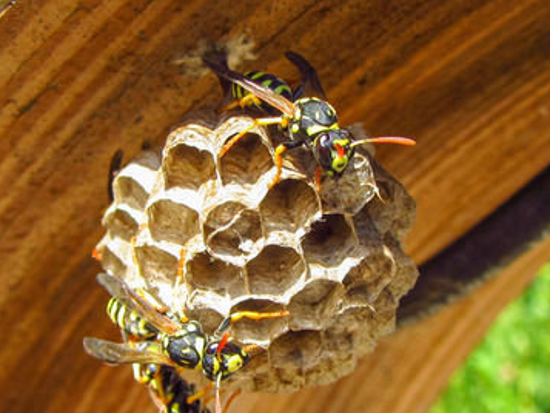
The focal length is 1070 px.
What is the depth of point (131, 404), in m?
0.142
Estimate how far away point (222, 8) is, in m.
0.105
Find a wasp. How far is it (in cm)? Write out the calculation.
Location: (295, 116)
Edges: (204, 60), (413, 144)
Size in pixels = sqrt((413 - 204)^2 + (144 - 60)^2) = 225 px
Physical size ≈ 2.3 cm
Depth = focal length * physical size / size in pixels = 1070 * 2.3 / 225 = 10.9 cm
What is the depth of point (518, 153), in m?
0.151
